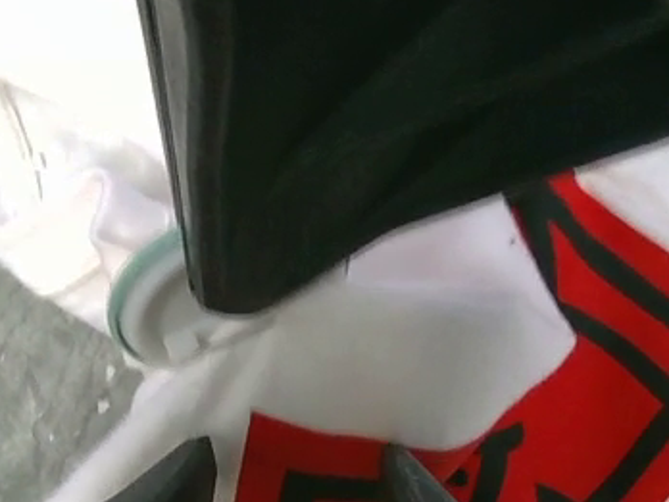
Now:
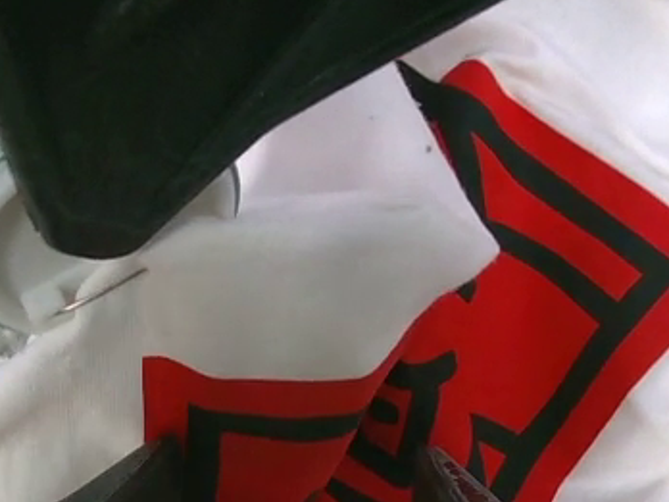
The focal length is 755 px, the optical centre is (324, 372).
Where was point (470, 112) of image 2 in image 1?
[548, 203]
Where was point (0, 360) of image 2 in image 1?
[104, 403]
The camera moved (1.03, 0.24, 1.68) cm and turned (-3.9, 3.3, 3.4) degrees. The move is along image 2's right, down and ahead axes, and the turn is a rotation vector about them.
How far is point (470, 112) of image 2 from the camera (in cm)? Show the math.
Match in image 1: (548, 203)
Lens distortion: small
Without the rotation = (548, 203) rotated by (3.9, -3.3, -3.4) degrees = (493, 139)
Shift in y = 139 - 112 = 27 px
Pixels from centre = 139 - 372 = -233 px
Depth = (focal length * move down - pixels from centre * move ahead) / shift = (755 * 0.24 - (-233) * 1.68) / 27 = (181.2 - (-391.44)) / 27 = 572.64 / 27 = 21.2 cm
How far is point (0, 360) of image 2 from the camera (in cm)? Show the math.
Match in image 1: (104, 403)
Lens distortion: small
Without the rotation = (104, 403) rotated by (3.9, -3.3, -3.4) degrees = (57, 366)
Shift in x = 57 - 0 = 57 px
Pixels from centre = 57 - 324 = -267 px
Depth = (focal length * move right - pixels from centre * move ahead) / shift = (755 * 1.03 - (-267) * 1.68) / 57 = (777.65 - (-448.56)) / 57 = 1226.21 / 57 = 21.5 cm
